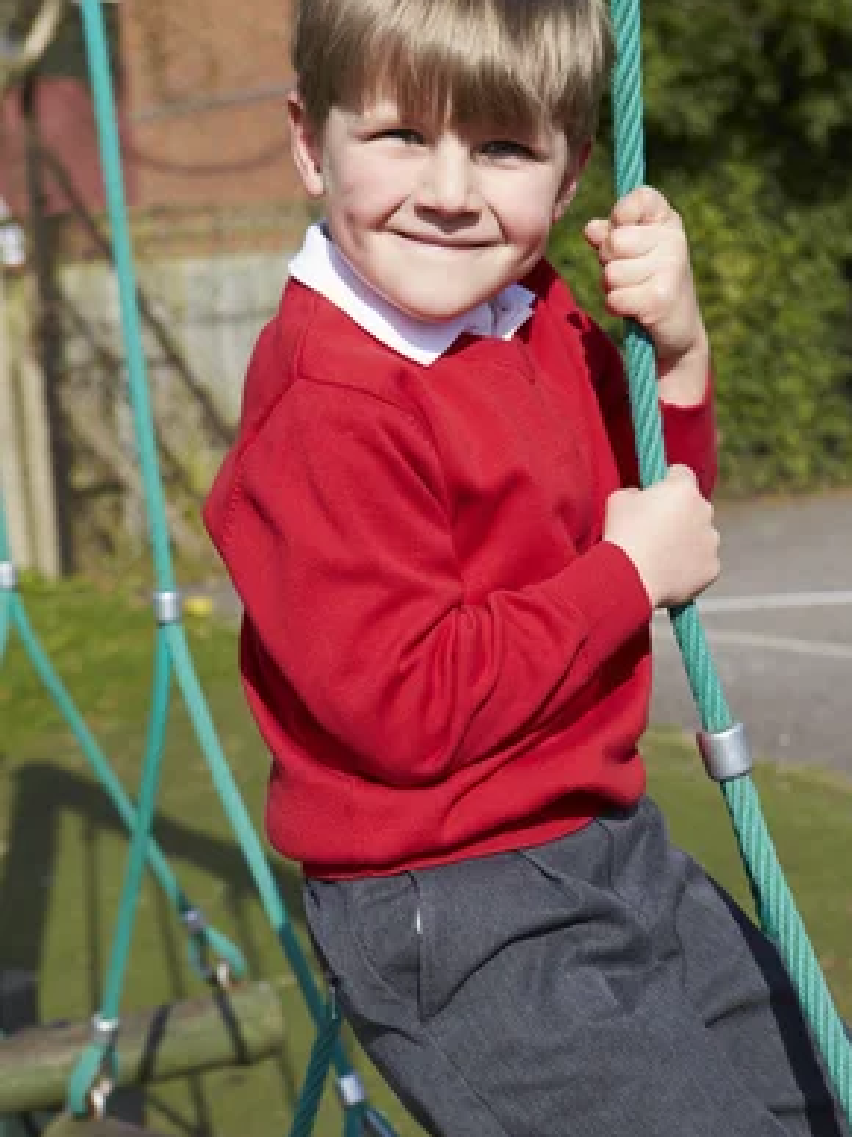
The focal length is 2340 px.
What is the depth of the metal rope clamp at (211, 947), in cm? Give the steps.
Edges: (185, 908), (231, 984)
Actual span ~ 13.9 cm
Span in the image = sqrt((231 - 185)**2 + (984 - 908)**2) = 89 px
Distance = focal length * actual span / span in the image = 2340 * 13.9 / 89 = 365.5 cm
